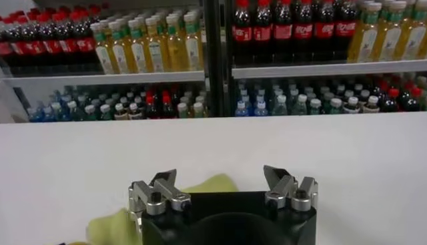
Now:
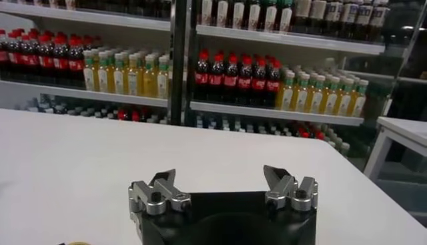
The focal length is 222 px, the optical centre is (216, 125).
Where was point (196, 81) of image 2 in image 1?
[237, 40]
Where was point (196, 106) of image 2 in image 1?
[240, 74]
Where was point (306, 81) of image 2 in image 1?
[400, 12]
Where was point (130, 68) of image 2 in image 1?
[150, 37]
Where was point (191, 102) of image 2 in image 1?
[233, 70]
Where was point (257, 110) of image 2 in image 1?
[324, 67]
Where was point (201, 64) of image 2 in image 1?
[241, 15]
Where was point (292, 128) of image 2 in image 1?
[367, 84]
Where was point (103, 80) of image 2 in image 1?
[121, 58]
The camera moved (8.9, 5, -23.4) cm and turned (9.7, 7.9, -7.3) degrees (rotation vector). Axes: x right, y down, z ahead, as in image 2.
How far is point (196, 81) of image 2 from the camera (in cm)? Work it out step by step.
Match in image 1: (237, 40)
Lens distortion: small
Without the rotation = (237, 40) rotated by (-9.7, -7.9, 7.3) degrees = (214, 82)
Disparity in x = 214 - 196 = 18 px
Pixels from centre = 214 - 216 = -2 px
Depth = (focal length * move right - pixels from centre * move ahead) / disparity = (222 * 8.9 - (-2) * (-23.4)) / 18 = (1975.8 - 46.8) / 18 = 1929 / 18 = 107.2 cm
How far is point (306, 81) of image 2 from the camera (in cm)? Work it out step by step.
Match in image 1: (400, 12)
Lens distortion: small
Without the rotation = (400, 12) rotated by (-9.7, -7.9, 7.3) degrees = (354, 82)
Disparity in x = 354 - 306 = 48 px
Pixels from centre = 354 - 216 = 138 px
Depth = (focal length * move right - pixels from centre * move ahead) / disparity = (222 * 8.9 - 138 * (-23.4)) / 48 = (1975.8 - (-3229.2)) / 48 = 5205 / 48 = 108.4 cm
